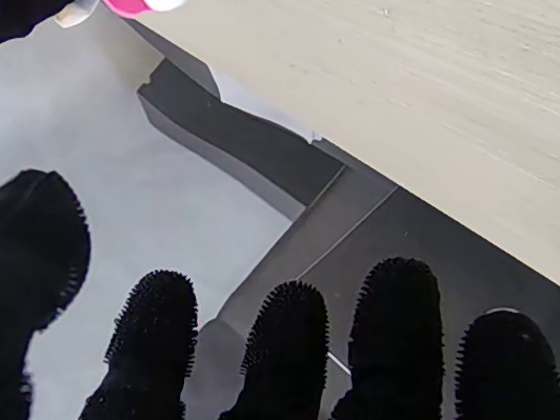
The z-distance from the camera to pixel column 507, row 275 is 52.0 cm.
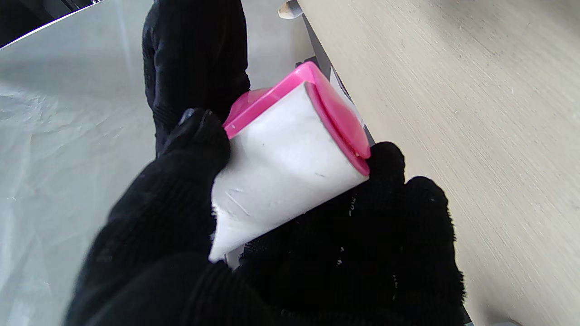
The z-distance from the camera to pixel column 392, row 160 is 10.2 cm.
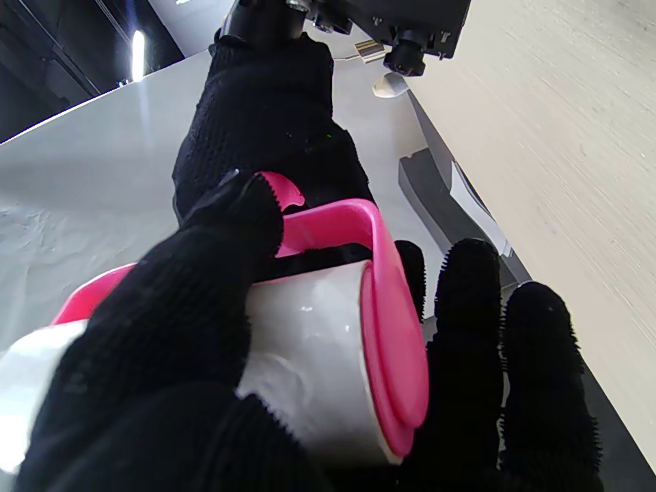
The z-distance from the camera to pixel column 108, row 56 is 503.0 cm.
